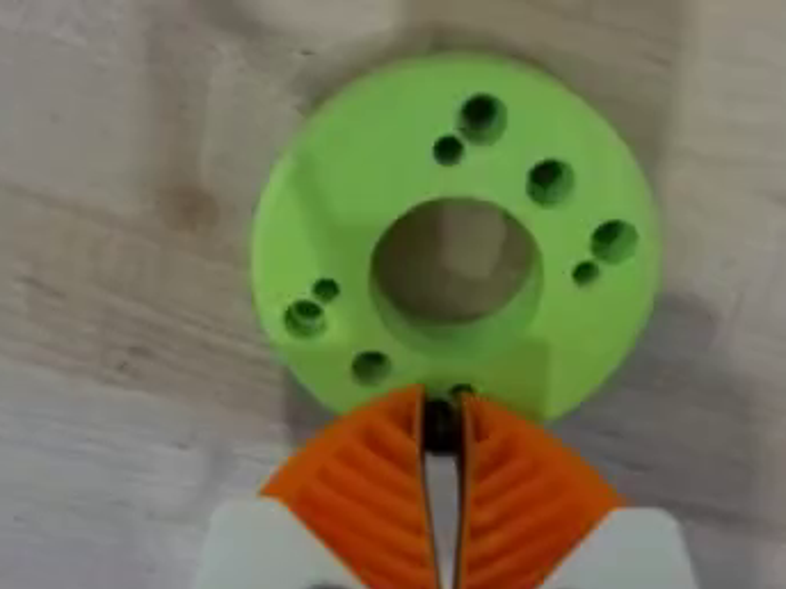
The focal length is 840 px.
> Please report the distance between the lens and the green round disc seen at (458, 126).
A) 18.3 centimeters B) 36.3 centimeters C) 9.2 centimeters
A
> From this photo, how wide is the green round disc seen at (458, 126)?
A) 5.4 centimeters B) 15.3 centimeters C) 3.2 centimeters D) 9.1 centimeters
D
